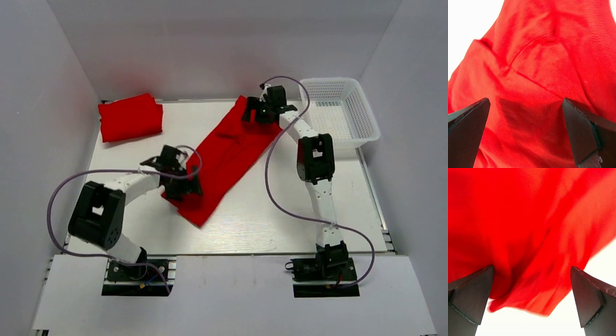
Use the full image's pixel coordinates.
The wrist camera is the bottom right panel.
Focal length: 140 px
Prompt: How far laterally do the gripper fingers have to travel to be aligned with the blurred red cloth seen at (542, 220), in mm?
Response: right by 11 mm

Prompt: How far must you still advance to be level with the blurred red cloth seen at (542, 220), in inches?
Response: 1.1 in

